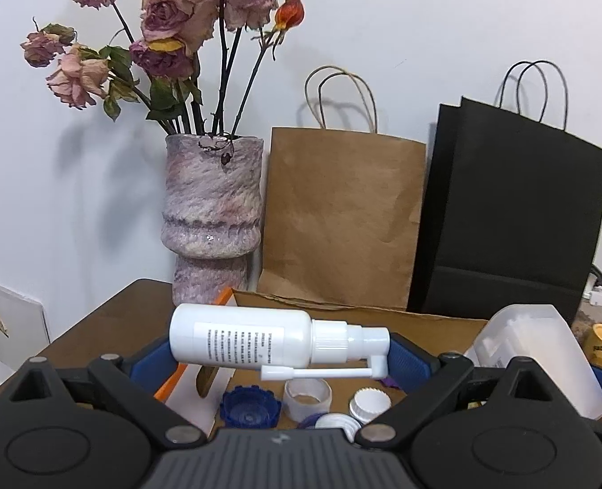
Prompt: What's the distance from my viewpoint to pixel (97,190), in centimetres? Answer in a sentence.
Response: From the lens, pixel (97,190) is about 52.4 centimetres away.

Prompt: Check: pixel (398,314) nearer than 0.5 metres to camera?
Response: yes

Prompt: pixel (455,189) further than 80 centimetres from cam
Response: no

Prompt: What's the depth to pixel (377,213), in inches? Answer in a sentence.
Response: The z-distance from the camera to pixel (377,213) is 16.0 inches.

